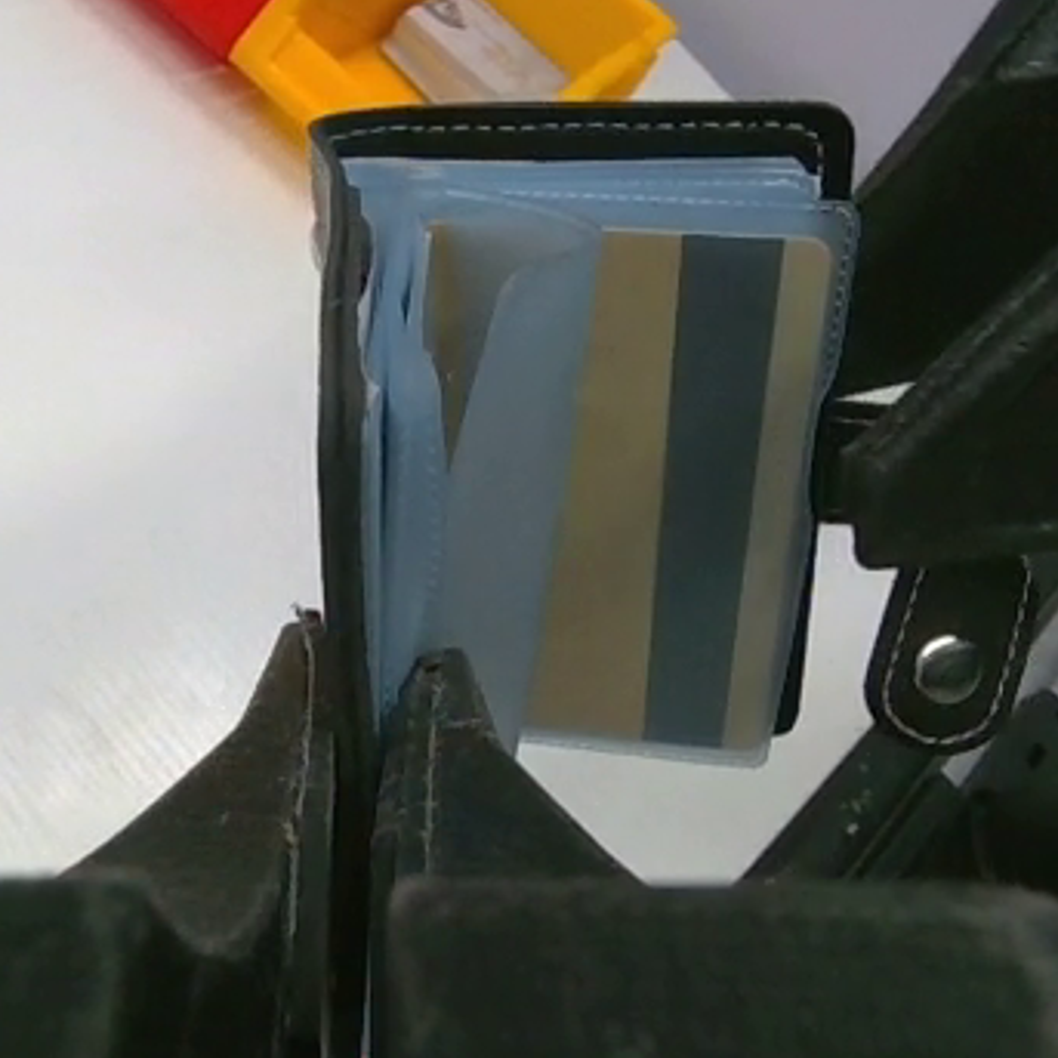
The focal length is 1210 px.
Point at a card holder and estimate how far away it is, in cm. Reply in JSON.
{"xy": [587, 300], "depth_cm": 15.3}
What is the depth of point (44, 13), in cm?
49.9
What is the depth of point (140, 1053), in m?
0.039
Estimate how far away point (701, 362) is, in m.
0.153
